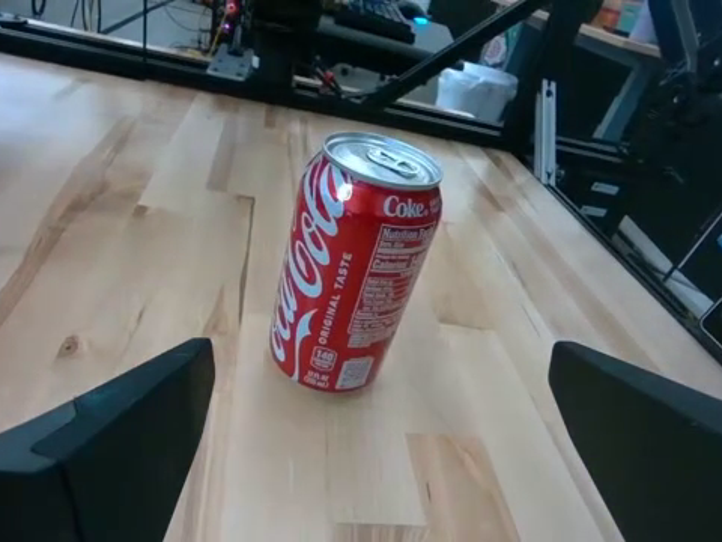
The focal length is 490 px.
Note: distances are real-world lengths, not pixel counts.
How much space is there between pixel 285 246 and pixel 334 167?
17.8 cm

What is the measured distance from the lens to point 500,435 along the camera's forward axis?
10.74 inches

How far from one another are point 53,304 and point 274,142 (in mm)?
325

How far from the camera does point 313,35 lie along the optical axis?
64.3 cm

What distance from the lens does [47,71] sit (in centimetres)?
54.7

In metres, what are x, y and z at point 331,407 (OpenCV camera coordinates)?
(-0.016, 0.073, 0.260)

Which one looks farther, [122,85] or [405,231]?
[122,85]

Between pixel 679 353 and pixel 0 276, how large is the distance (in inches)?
18.99

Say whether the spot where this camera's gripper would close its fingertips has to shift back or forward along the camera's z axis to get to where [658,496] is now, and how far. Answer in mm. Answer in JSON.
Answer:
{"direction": "back", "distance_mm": 32}

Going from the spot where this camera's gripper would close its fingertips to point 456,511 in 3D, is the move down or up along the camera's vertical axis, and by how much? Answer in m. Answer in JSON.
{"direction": "down", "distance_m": 0.093}

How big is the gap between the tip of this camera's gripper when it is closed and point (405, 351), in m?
0.20

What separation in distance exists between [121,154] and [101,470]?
1.421ft

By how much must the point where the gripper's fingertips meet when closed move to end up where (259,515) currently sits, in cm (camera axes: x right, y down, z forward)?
(-4.9, 8.5, 9.5)

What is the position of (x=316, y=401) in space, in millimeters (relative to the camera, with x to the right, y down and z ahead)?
(-24, 70, 260)

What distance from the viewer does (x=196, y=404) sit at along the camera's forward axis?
3.64 inches

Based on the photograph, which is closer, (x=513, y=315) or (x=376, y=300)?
(x=376, y=300)

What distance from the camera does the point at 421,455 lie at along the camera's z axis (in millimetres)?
249

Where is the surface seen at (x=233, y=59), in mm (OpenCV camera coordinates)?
(-183, -304, 693)

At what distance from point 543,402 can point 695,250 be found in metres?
3.08

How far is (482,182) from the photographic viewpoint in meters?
0.60

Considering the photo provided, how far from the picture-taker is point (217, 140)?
0.51 meters

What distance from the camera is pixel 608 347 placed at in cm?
37.3

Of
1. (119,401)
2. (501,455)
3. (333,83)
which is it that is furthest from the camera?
(333,83)

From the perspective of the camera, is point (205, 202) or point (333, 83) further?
point (333, 83)

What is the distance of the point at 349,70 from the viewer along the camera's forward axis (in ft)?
3.05

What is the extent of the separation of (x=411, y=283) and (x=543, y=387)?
0.462 feet

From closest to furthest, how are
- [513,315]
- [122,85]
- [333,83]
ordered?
[513,315] → [122,85] → [333,83]
